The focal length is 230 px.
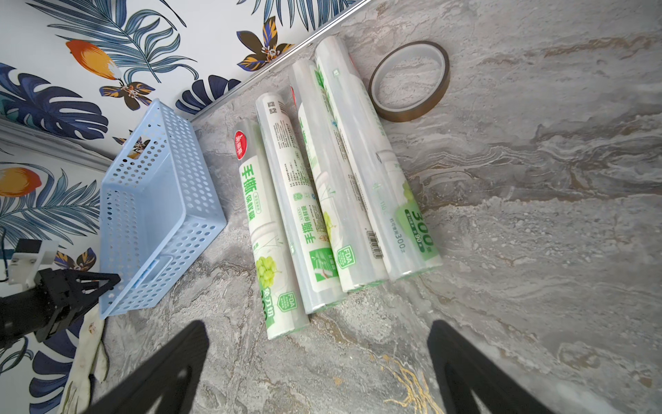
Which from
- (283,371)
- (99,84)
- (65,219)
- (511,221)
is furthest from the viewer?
(65,219)

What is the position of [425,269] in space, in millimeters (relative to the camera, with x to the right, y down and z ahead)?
(89, 53, 197)

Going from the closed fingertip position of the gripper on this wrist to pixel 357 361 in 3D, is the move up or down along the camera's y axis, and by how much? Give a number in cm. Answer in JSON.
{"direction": "down", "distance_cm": 10.4}

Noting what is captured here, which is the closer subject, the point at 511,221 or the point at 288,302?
the point at 511,221

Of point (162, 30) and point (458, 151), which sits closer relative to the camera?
point (458, 151)

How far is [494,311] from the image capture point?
0.648 ft

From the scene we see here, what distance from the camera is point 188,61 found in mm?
500

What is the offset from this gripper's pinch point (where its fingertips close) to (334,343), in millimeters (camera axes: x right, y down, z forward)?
(15, 96, 164)

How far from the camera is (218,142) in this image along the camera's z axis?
484 millimetres

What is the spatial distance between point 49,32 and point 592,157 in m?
0.798

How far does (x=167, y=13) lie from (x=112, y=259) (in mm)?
446

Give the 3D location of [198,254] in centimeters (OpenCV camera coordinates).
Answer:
(-21.4, 8.4, 40.6)

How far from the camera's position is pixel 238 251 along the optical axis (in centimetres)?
37.2

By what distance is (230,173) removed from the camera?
43.7cm

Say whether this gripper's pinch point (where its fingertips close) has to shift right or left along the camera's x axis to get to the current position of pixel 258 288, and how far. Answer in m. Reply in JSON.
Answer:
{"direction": "left", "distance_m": 0.091}

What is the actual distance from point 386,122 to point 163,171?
546mm

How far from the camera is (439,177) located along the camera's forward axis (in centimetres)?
24.8

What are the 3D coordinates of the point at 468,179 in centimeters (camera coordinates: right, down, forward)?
(14.9, -2.2, 23.4)

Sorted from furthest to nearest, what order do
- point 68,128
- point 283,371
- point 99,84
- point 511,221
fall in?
point 68,128 → point 99,84 → point 283,371 → point 511,221

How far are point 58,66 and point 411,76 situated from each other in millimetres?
686

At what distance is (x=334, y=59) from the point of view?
307 mm

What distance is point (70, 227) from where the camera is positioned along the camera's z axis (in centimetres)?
68.1

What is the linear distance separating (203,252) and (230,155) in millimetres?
176

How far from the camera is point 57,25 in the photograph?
1.355 ft

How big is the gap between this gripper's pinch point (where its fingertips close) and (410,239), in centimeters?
13.3

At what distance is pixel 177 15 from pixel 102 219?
41.5 centimetres

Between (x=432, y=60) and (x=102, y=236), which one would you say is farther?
(x=102, y=236)
